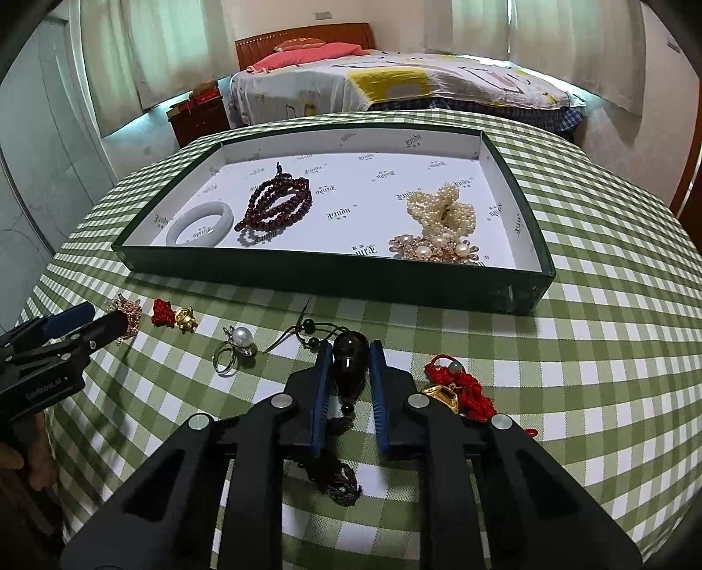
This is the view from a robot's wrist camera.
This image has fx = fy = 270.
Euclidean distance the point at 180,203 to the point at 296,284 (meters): 0.213
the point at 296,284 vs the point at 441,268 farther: point at 296,284
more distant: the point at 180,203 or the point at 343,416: point at 180,203
